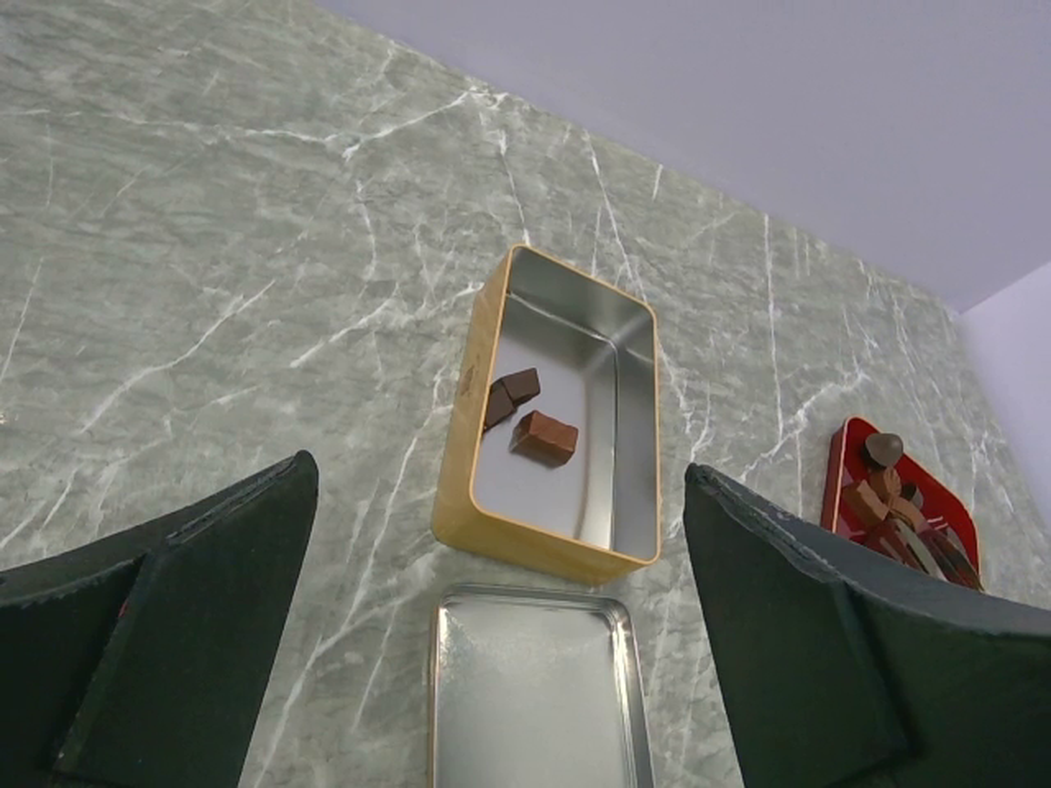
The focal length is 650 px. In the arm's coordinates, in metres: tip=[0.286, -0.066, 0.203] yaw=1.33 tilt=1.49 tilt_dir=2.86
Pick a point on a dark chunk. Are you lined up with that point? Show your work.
Dark chunk: at (542, 439)
Where the gripper would land if lowered straight down: (306, 646)
Error right in the image ~ 0.109 m
Error up in the image ~ 0.131 m
Image right, in the arm's axes = (cos(yaw), sin(yaw)) = (cos(1.33), sin(1.33)) = (0.238, 0.971)
Image up, in the arm's axes = (-sin(yaw), cos(yaw)) = (-0.971, 0.238)
Move = error right * image right + error up * image up = 0.109 * (0.238, 0.971) + 0.131 * (-0.971, 0.238) = (-0.101, 0.137) m
New position = tip + move = (0.286, -0.066) + (-0.101, 0.137) = (0.185, 0.071) m
Length of the move = sqrt((-0.101)**2 + 0.137**2) = 0.170 m
Lined up (within 0.02 m)? 0.170 >= 0.02, so no
